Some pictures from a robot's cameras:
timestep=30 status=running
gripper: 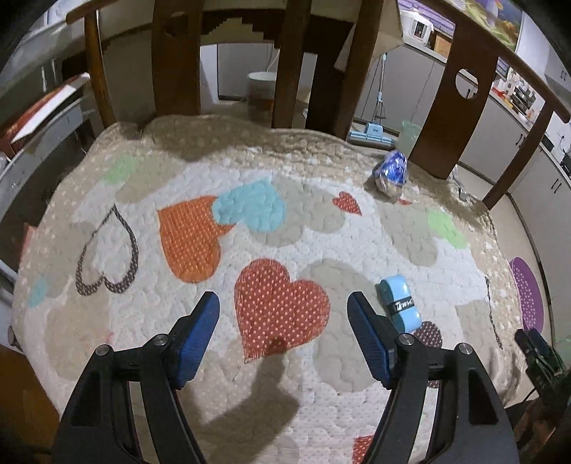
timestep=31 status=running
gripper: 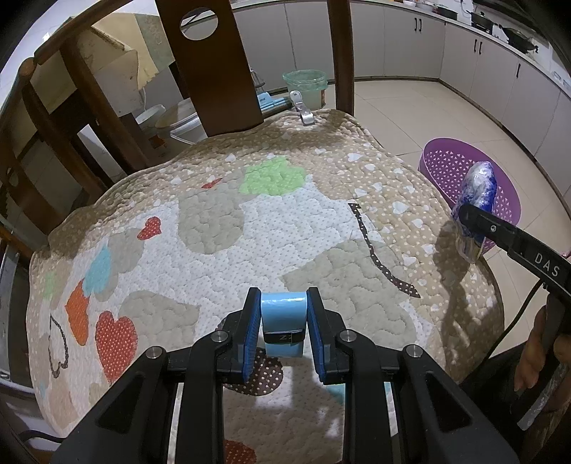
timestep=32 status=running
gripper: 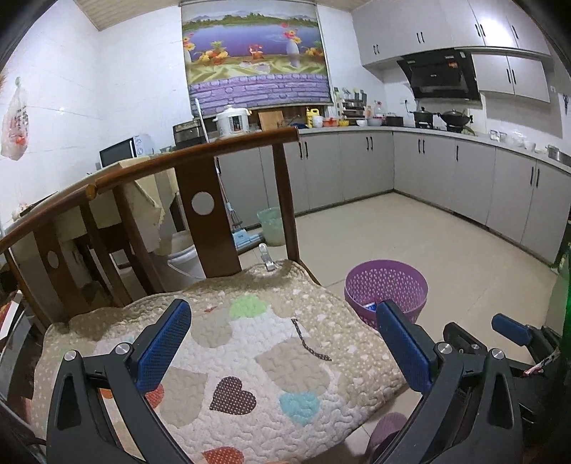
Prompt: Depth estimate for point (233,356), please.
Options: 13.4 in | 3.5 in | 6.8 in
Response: 13.4 in

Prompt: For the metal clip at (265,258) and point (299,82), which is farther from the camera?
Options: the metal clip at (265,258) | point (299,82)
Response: point (299,82)

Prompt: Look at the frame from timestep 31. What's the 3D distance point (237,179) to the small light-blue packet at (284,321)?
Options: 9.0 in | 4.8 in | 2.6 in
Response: 9.0 in

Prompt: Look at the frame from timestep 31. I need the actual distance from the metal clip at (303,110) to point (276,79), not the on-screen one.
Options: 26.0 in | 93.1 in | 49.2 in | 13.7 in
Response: 49.2 in

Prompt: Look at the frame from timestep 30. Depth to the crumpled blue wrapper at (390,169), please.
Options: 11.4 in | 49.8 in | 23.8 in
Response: 11.4 in

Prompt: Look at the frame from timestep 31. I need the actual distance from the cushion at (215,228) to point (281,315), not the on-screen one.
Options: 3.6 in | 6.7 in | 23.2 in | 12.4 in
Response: 6.7 in

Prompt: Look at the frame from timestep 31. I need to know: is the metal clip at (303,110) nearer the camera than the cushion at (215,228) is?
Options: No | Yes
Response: No

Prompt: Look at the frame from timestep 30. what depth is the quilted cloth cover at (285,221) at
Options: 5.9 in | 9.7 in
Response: 9.7 in

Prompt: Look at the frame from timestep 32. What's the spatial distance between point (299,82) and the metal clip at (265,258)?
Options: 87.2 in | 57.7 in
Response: 87.2 in

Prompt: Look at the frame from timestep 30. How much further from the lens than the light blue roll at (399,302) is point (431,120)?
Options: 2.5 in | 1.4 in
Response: 2.5 in

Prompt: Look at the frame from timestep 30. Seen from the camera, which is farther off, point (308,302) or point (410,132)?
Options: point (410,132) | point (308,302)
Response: point (410,132)

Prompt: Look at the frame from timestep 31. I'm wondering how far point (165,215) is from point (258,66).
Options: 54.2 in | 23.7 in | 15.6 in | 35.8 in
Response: 54.2 in

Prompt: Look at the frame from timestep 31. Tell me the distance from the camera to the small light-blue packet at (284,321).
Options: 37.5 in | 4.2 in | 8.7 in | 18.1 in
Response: 4.2 in

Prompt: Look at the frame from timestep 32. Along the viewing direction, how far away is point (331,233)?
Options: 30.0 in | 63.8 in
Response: 63.8 in

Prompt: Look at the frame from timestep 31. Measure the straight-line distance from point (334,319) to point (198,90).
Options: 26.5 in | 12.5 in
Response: 12.5 in

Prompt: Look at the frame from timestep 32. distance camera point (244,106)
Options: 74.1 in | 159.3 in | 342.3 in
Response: 74.1 in

